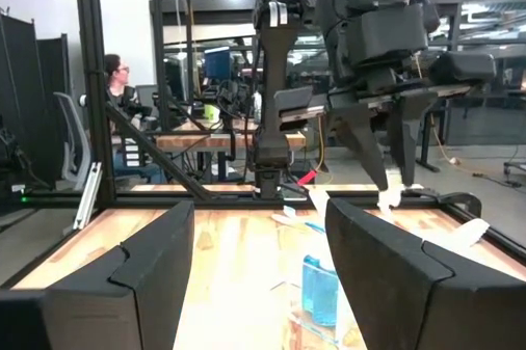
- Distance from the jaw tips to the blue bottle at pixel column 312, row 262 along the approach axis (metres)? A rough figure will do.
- Roughly 0.22 m.
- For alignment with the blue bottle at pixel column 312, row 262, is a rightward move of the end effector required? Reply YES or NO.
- YES.
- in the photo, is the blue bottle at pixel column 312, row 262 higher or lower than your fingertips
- Lower.
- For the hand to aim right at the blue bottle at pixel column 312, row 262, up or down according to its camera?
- Down.
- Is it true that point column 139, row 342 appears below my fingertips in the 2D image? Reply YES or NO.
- YES.
